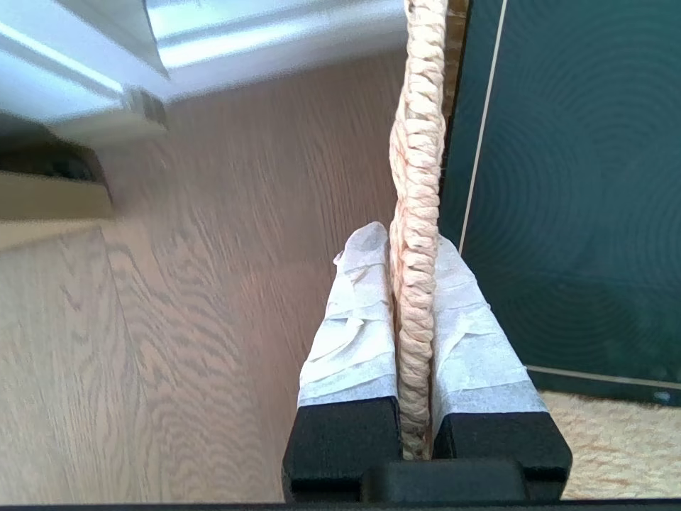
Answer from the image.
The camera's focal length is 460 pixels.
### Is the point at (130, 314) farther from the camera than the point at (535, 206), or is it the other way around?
the point at (130, 314)

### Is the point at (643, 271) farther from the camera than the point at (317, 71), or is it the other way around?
the point at (317, 71)

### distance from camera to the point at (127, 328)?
61.1 cm

